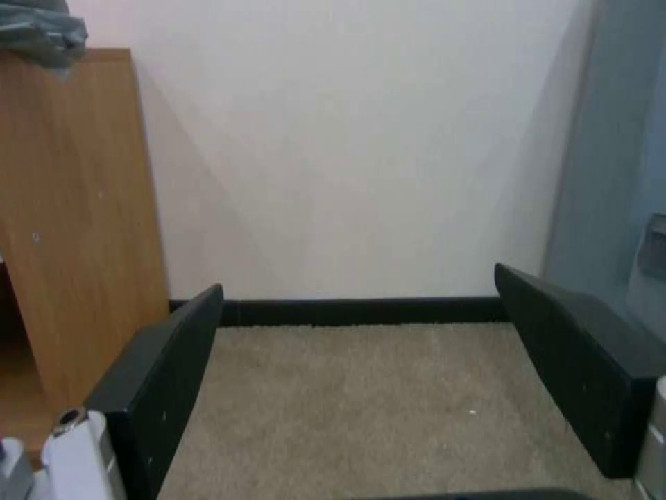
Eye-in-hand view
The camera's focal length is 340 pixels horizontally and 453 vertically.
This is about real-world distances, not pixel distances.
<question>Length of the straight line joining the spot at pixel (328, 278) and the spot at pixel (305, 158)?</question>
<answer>20.7cm</answer>
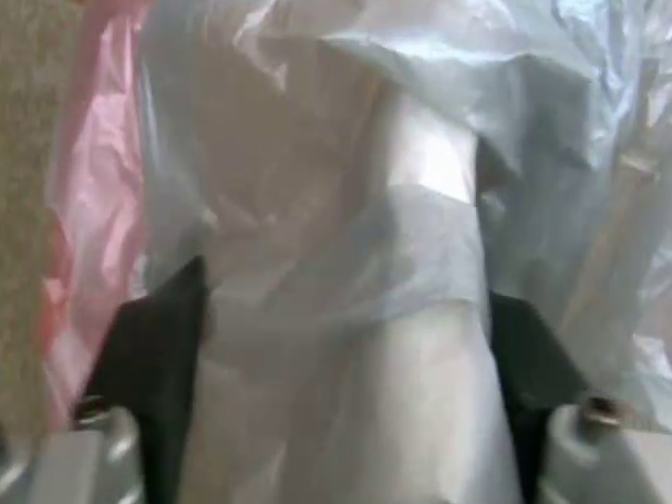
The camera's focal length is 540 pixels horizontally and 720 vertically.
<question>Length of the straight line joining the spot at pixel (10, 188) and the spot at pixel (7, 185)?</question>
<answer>0.3cm</answer>
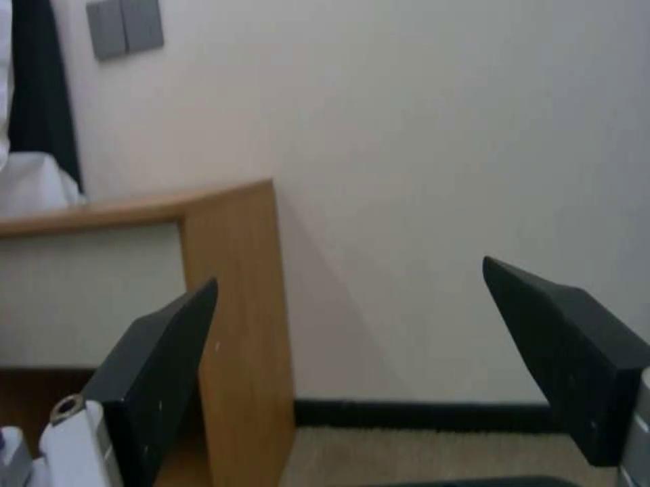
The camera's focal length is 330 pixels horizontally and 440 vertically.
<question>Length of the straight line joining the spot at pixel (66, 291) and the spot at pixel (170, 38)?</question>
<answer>45.9cm</answer>
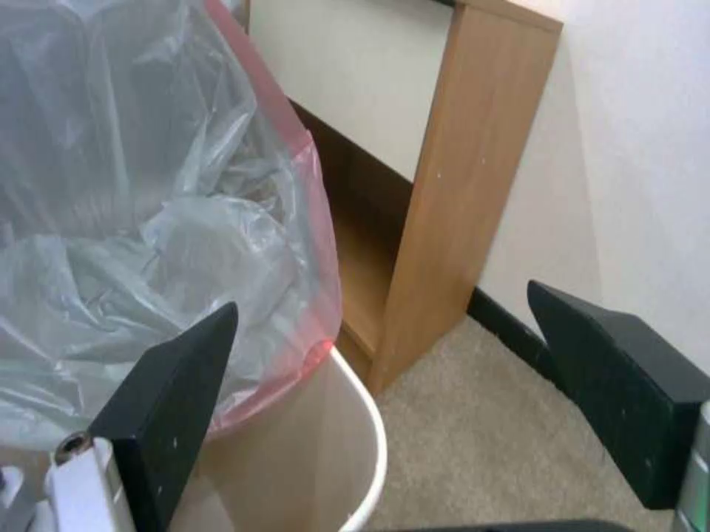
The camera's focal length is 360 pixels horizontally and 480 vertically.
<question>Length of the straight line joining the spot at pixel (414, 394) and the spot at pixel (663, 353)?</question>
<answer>55.6cm</answer>
